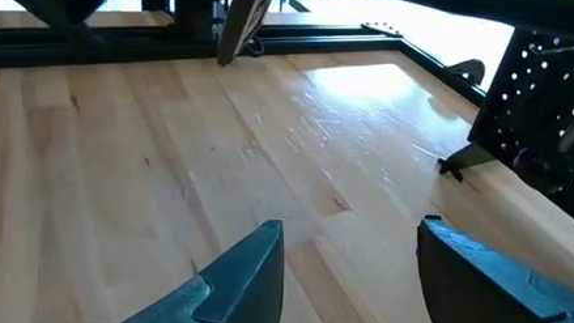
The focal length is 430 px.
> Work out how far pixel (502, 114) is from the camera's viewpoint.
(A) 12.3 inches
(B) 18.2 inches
B
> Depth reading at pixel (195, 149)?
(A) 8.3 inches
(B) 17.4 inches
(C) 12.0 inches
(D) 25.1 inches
B
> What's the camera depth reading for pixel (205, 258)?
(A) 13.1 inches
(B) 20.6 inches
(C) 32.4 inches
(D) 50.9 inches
A
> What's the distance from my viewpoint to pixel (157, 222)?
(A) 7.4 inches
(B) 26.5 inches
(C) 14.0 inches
C
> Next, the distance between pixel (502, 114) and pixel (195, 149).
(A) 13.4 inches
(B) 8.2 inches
A
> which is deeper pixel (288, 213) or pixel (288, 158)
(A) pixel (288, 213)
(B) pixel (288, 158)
B
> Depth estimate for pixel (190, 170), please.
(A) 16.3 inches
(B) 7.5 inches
A
